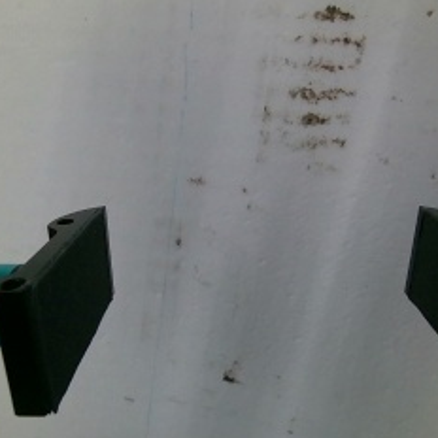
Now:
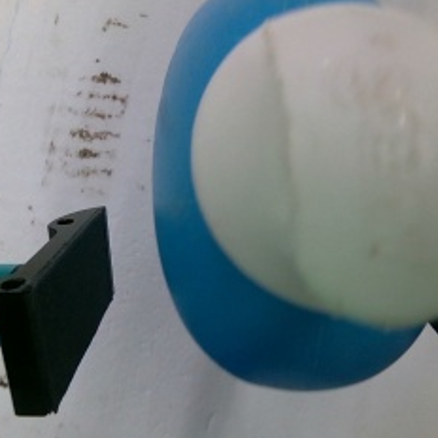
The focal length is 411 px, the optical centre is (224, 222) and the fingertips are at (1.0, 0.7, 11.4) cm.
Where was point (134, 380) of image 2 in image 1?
[375, 378]
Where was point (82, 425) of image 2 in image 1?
[316, 420]
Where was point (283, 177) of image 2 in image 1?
out of view
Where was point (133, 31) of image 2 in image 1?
out of view
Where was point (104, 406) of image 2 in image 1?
[341, 403]
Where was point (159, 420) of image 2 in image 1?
[402, 417]
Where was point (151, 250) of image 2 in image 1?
[397, 237]
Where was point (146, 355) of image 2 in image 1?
[388, 353]
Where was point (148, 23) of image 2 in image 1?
out of view
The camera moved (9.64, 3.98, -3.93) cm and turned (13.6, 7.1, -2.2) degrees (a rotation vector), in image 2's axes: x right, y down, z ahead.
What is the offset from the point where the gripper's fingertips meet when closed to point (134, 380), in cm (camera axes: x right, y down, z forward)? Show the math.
In image 1: (375, 378)
Lens distortion: small
With the camera's turn undone = (375, 378) rotated by (-13.6, -7.1, 2.2) degrees = (326, 500)
Disparity in x = 326 − 134 = 192 px
Pixels from centre = 326 − 224 = 102 px
Depth = (focal length × move right − pixels from centre × move ahead) ÷ disparity = (411 × 9.64 − 102 × (-3.93)) ÷ 192 = (3962.04 − (-400.86)) ÷ 192 = 4362.9 ÷ 192 = 22.7 cm
Right of the camera = (x − centre x) × depth ÷ focal length = (134 − 224) × 22.7 ÷ 411 = -5.0 cm
Down from the camera = (y − centre y) × depth ÷ focal length = (380 − 222) × 22.7 ÷ 411 = 8.7 cm
Offset = (right, down, depth) − fingertips = (-5.0, 8.7, 22.7) − (1.0, 0.7, 11.4) = (-6.0, 8.0, 11.3) cm
Between the fingers? no
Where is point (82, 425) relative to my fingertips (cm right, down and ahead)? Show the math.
In image 1: (316, 420)
Lens distortion: small
With the camera's turn undone = (316, 420) rotated by (-13.6, -7.1, 2.2) degrees = (263, 556)
Disparity in x = 263 − 82 = 181 px
Pixels from centre = 263 − 224 = 39 px
Depth = (focal length × move right − pixels from centre × move ahead) ÷ disparity = (411 × 9.64 − 39 × (-3.93)) ÷ 181 = (3962.04 − (-153.27)) ÷ 181 = 4115.31 ÷ 181 = 22.7 cm
Right of the camera ≈ -8.0 cm
Down from the camera ≈ 11.3 cm
Offset = (right, down, depth) − fingertips = (-8.0, 11.3, 22.7) − (1.0, 0.7, 11.4) = (-9.0, 10.6, 11.3) cm
Between the fingers? no
